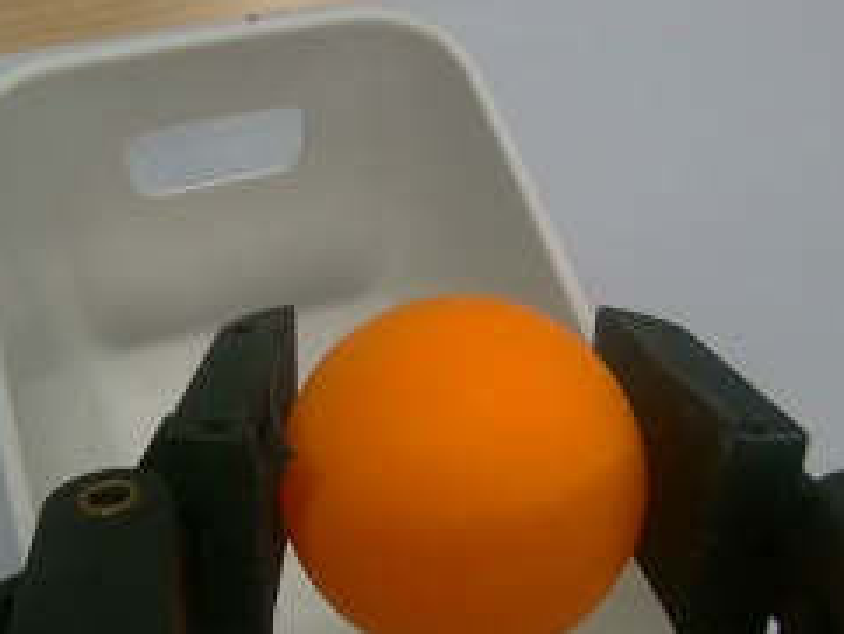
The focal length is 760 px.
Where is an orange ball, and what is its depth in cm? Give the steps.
Position in the image: (460, 474)
Edge pixels: (285, 478), (646, 478)
Span in pixels = 646 - 285 = 361 px
Actual span ~ 4.2 cm
Distance = focal length * actual span / span in pixels = 760 * 4.2 / 361 = 8.8 cm
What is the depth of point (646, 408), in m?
0.093
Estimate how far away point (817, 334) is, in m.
0.251
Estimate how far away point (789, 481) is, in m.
0.076
